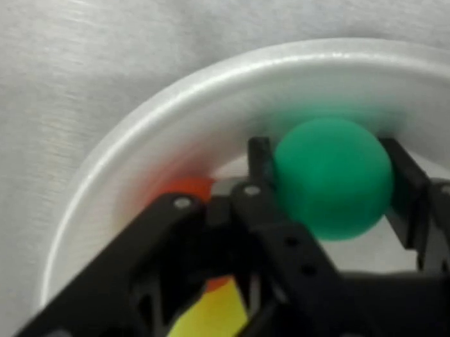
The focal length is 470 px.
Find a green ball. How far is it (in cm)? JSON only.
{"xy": [333, 179], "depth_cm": 14.1}
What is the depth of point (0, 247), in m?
0.203
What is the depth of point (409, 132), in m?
0.166
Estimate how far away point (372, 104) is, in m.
0.161
